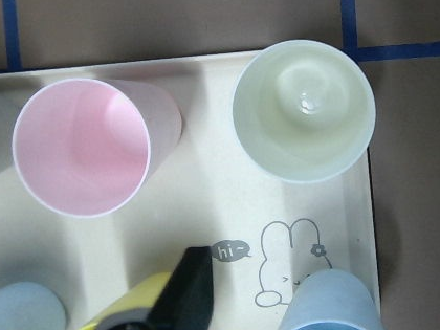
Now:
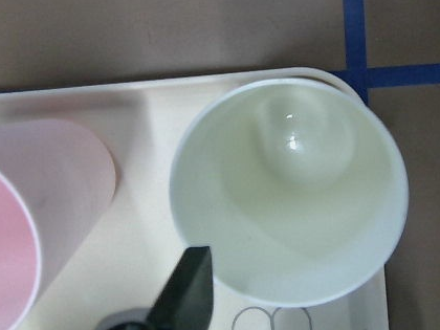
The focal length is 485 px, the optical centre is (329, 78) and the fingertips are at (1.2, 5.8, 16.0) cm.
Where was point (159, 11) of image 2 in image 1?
[213, 7]
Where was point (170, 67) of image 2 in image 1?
[219, 47]
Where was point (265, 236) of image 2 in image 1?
[286, 153]
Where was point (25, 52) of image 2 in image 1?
[121, 36]
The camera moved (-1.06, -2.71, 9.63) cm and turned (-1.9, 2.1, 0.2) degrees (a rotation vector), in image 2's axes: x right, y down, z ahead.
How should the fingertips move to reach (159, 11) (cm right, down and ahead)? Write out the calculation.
In image 1: (213, 7)
Lens distortion: small
Without the rotation = (213, 7) rotated by (1.9, -2.1, -0.2) degrees = (193, -10)
Parallax in x = 193 − 159 = 34 px
Pixels from centre = 193 − 329 = -136 px
Depth = (focal length × move right − pixels from centre × move ahead) / parallax = (485 × (-1.06) − (-136) × 9.63) / 34 = (-514.1 − (-1309.68)) / 34 = 795.58 / 34 = 23.4 cm
Right of the camera = (x − centre x) × depth / focal length = (159 − 329) × 23.4 / 485 = -8.2 cm
Down from the camera = (y − centre y) × depth / focal length = (11 − 78) × 23.4 / 485 = -3.2 cm
From the fingertips = (right, down, depth) − fingertips = (-8.2, -3.2, 23.4) − (1.2, 5.8, 16.0) = (-9.4, -9.0, 7.4) cm
Is that point where the fingertips would close? no
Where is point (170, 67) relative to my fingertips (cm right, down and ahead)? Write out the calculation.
In image 1: (219, 47)
Lens distortion: small
Without the rotation = (219, 47) rotated by (1.9, -2.1, -0.2) degrees = (200, 31)
Parallax in y = 31 − 67 = -36 px
Pixels from centre = 31 − 78 = -47 px
Depth = (focal length × move down − pixels from centre × move ahead) / parallax = (485 × (-2.71) − (-47) × 9.63) / (-36) = (-1314.35 − (-452.61)) / (-36) = -861.74 / (-36) = 23.9 cm
Right of the camera = (x − centre x) × depth / focal length = (170 − 329) × 23.9 / 485 = -7.8 cm
Down from the camera = (y − centre y) × depth / focal length = (67 − 78) × 23.9 / 485 = -0.5 cm
From the fingertips = (right, down, depth) − fingertips = (-7.8, -0.5, 23.9) − (1.2, 5.8, 16.0) = (-9.0, -6.3, 7.9) cm
Is that point where the fingertips would close? no
